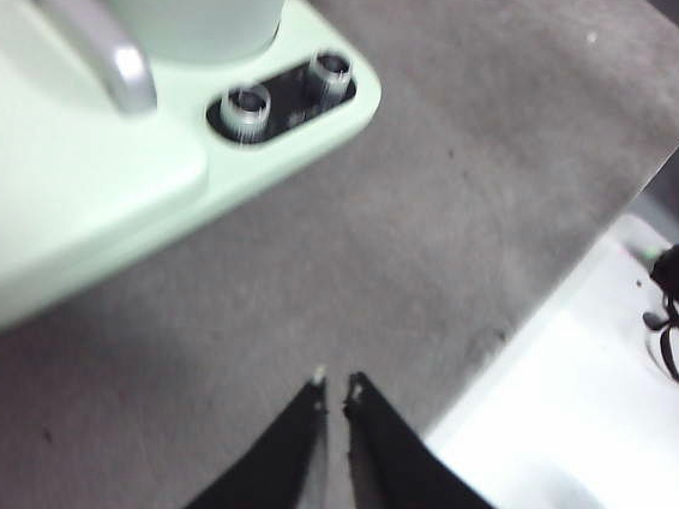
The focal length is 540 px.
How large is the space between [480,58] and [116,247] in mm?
457

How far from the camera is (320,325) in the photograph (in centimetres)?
38.9

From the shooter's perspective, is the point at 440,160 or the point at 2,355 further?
the point at 440,160

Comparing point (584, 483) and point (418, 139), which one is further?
point (418, 139)

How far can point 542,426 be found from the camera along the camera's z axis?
15.64 inches

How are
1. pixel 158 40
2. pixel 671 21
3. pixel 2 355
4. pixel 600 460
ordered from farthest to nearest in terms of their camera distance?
pixel 671 21
pixel 600 460
pixel 158 40
pixel 2 355

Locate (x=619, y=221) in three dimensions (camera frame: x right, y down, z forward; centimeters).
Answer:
(27.7, -3.3, 54.2)

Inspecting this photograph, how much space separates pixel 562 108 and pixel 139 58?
1.539 ft

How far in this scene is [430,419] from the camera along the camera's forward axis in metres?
0.378

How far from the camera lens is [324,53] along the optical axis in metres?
0.416

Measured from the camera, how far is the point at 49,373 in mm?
320

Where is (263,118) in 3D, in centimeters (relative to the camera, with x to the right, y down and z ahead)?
(-5.1, -9.1, 36.4)

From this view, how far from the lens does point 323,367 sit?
1.226 feet

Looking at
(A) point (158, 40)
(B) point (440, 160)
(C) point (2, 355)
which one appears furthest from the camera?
(B) point (440, 160)

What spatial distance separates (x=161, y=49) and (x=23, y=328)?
203 mm

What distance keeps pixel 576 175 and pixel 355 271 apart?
0.280 metres

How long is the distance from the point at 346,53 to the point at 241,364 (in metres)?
0.264

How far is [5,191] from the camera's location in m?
0.275

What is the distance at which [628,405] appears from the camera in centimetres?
42.7

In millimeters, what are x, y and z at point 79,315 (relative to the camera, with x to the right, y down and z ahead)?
(-162, 38, 341)

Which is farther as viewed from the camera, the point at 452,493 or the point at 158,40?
the point at 158,40

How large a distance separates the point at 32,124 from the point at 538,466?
38.3 cm

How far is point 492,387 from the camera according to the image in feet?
1.328
